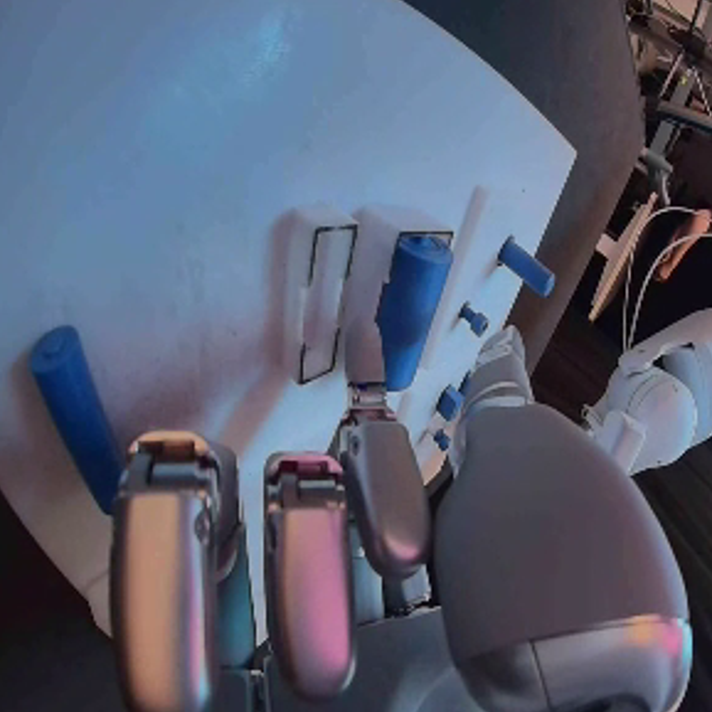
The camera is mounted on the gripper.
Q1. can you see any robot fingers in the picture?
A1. yes, you can

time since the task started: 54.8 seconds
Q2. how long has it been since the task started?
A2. it's been 54.8 seconds since the task started.

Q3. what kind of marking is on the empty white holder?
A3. it has a thin black outline around the edge of its top.

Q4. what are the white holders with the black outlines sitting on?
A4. the pale tabletop

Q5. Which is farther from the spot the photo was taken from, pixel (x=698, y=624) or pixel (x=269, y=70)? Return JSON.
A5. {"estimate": "pixel (x=698, y=624)"}

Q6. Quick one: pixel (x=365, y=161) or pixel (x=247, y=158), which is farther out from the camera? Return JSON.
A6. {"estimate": "pixel (x=365, y=161)"}

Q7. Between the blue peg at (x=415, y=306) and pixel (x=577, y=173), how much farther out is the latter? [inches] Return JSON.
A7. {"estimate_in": 5.5}

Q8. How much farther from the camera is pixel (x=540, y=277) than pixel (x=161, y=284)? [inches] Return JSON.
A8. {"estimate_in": 4.4}

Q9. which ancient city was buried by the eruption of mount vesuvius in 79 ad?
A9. pompeii

